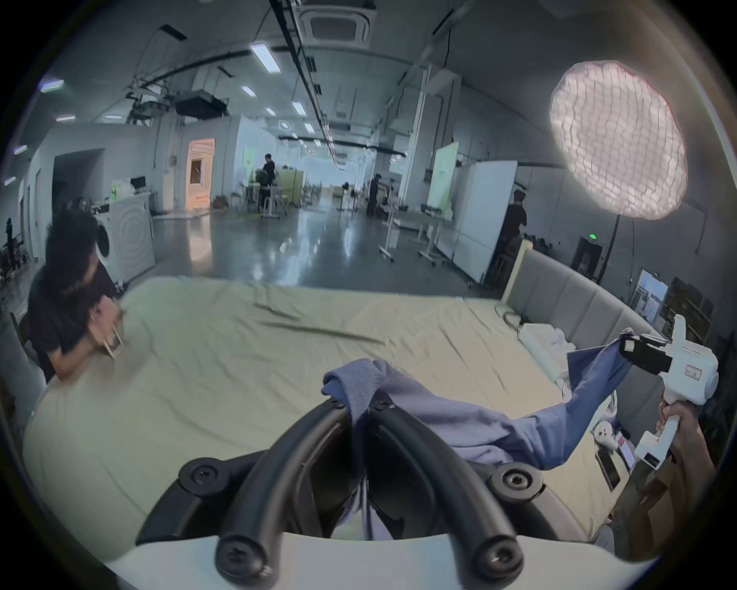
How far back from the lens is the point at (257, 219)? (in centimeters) 450.7
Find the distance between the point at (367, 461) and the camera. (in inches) 3.3
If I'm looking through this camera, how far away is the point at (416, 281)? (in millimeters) 2578
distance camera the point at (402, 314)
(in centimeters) 84.5
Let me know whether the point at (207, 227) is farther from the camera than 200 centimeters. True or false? true
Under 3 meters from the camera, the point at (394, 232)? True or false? false
